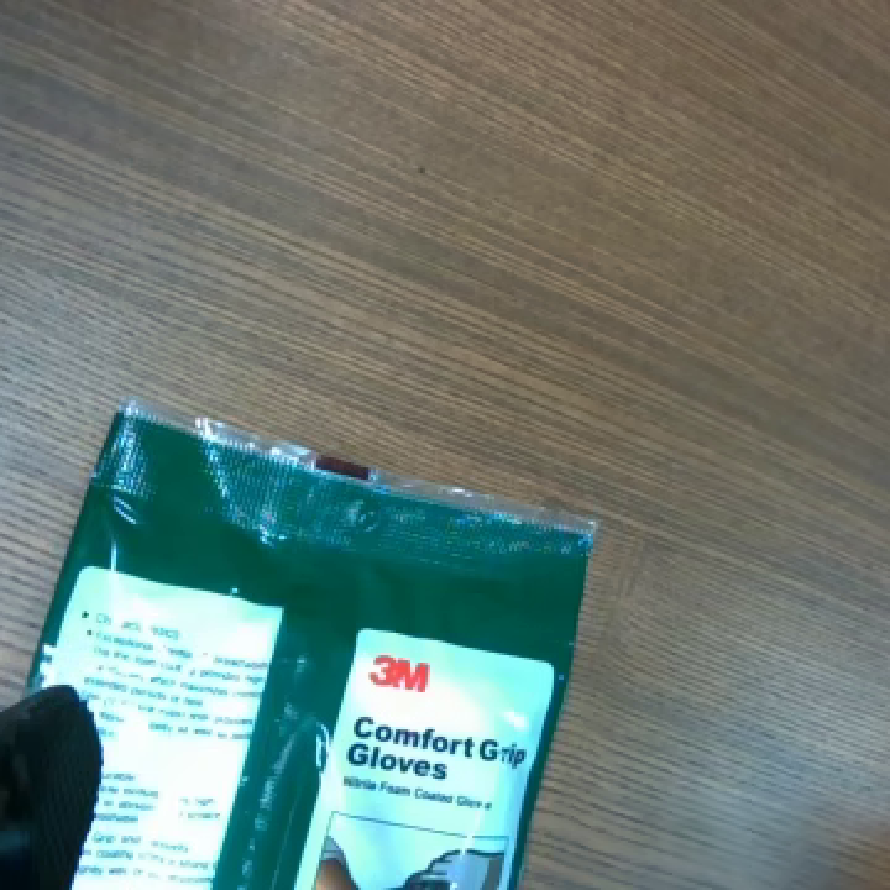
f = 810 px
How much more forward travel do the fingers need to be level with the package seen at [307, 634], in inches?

3.8 in

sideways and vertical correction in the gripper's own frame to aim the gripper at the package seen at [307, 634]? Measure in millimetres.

left 54 mm and down 65 mm

